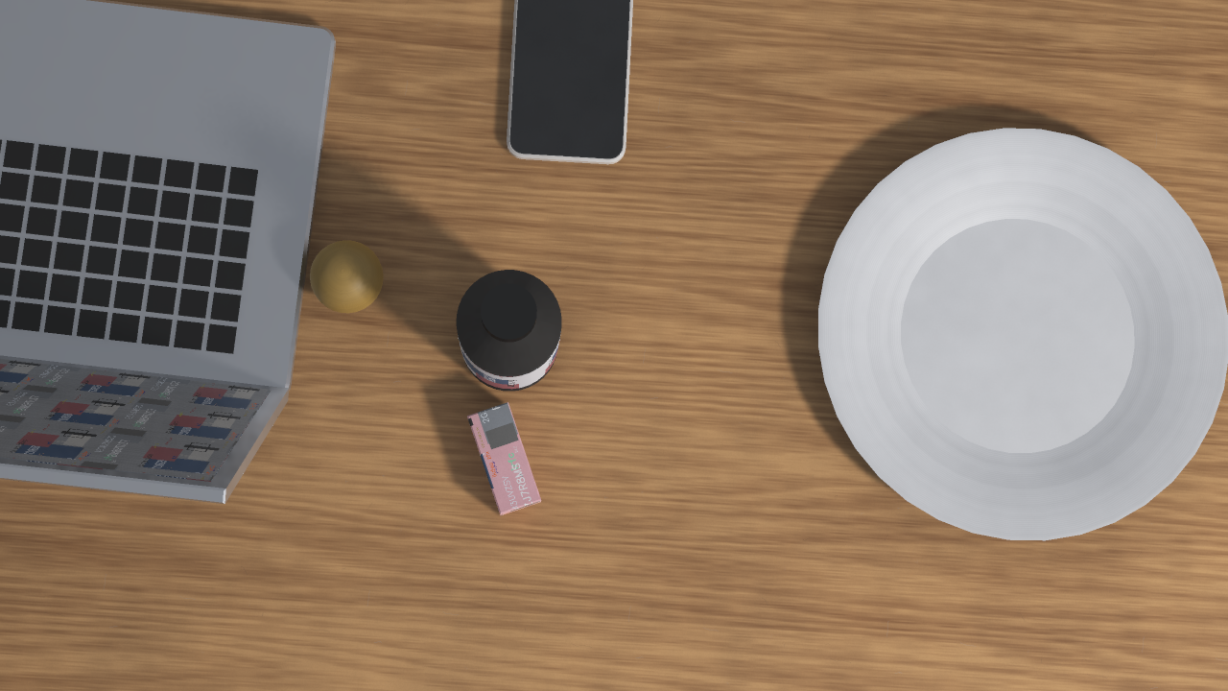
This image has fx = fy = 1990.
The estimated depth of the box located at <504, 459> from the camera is 115.5 cm.
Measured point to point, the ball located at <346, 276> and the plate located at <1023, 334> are 40.7 cm apart.
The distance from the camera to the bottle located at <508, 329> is 105.3 cm.
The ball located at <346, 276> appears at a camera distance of 114.7 cm.
